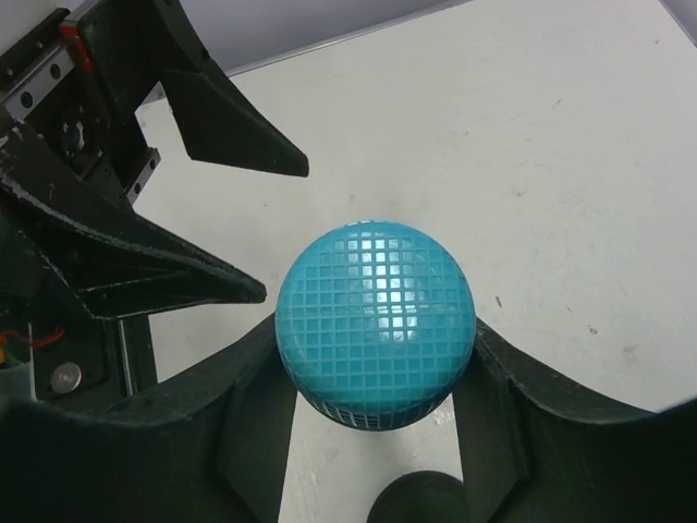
Q: Pick the nearer of the surface at 490,473 and the surface at 386,96.
[A] the surface at 386,96
[B] the surface at 490,473
A: B
Q: Let me check the distance from the surface at 253,156 to the surface at 386,96.
[A] 34 cm
[B] 16 cm
[C] 8 cm
A: A
Q: What's the distance from my viewpoint to the surface at 96,268?
[A] 33 cm
[B] 9 cm
[C] 14 cm
[D] 21 cm
A: D
Q: Looking at this photo, would you say the surface at 206,299 is nearer to the camera than the surface at 383,324?
[A] Yes
[B] No
A: B
Q: The surface at 253,156 — depth?
[A] 29 cm
[B] 59 cm
[C] 122 cm
A: A
